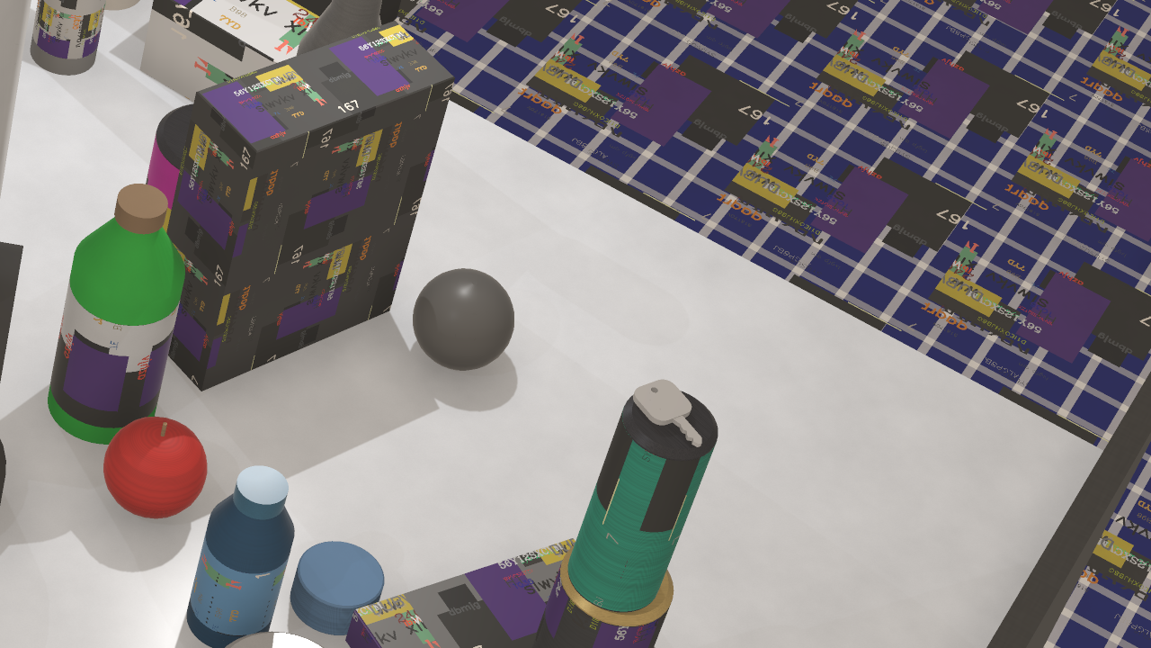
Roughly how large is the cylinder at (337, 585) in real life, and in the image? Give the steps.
Physical size ≈ 5.8 cm
Endpoints: (322, 632), (351, 543)
Apparent size = sqrt((351 - 322)^2 + (632 - 543)^2) = 94 px
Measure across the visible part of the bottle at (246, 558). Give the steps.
Physical size ≈ 4.9 cm
Endpoints: (202, 548), (285, 568)
Apparent size = sqrt((285 - 202)^2 + (568 - 548)^2) = 85 px
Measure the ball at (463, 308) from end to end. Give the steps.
Physical size ≈ 6.6 cm
Endpoints: (463, 268), (463, 370)
Apparent size = 370 - 268 = 102 px
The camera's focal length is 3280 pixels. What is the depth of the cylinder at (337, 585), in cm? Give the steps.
Depth = focal length * physical size / apparent size = 3280 * 5.8 / 94 = 202.4 cm
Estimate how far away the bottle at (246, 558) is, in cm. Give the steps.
Depth = focal length * physical size / apparent size = 3280 * 4.9 / 85 = 189.1 cm
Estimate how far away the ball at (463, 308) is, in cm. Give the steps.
Depth = focal length * physical size / apparent size = 3280 * 6.6 / 102 = 212.2 cm
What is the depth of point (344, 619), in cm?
195.6
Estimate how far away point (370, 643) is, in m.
1.939
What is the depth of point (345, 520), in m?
2.035
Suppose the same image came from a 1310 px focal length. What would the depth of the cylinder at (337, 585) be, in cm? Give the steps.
Depth = focal length * physical size / apparent size = 1310 * 5.8 / 94 = 80.8 cm
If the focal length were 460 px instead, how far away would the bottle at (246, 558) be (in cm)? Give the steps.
Depth = focal length * physical size / apparent size = 460 * 4.9 / 85 = 26.5 cm
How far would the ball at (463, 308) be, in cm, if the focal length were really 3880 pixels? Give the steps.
Depth = focal length * physical size / apparent size = 3880 * 6.6 / 102 = 251.1 cm
